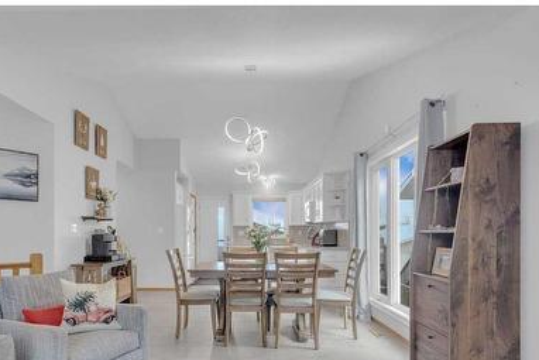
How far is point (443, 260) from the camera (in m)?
2.611
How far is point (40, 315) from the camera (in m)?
2.572
